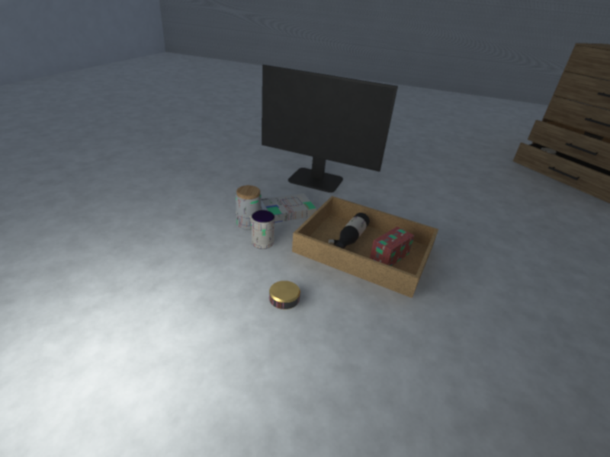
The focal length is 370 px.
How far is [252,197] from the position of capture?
121.2 cm

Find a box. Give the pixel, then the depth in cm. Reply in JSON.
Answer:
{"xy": [392, 246], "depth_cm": 112.5}

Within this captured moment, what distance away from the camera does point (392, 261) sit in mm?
1155

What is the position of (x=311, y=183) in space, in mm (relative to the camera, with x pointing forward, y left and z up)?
(1603, -28, 199)

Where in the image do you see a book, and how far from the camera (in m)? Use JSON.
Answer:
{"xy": [289, 207], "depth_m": 1.366}

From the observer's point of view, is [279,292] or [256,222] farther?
[256,222]

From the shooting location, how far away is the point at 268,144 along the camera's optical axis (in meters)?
1.644

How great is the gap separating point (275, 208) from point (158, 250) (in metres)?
0.433

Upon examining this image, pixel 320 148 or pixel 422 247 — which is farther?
pixel 320 148

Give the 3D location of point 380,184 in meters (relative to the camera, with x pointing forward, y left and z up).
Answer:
(1.667, -0.343, 0.200)

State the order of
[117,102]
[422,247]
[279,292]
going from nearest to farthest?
[279,292], [422,247], [117,102]

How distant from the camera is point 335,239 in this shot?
1269 millimetres

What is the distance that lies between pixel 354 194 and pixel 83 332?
1091 mm

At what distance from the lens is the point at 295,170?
5.640 ft

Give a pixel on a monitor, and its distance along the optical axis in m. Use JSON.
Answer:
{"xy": [325, 121], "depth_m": 1.492}

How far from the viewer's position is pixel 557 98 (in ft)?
6.153

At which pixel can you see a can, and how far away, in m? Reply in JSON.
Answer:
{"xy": [284, 295], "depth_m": 0.977}

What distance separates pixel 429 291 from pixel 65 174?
1.487m

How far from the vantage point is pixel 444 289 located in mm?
1098

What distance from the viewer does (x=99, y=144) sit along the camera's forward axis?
1.800 metres

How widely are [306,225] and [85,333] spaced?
67.8 cm
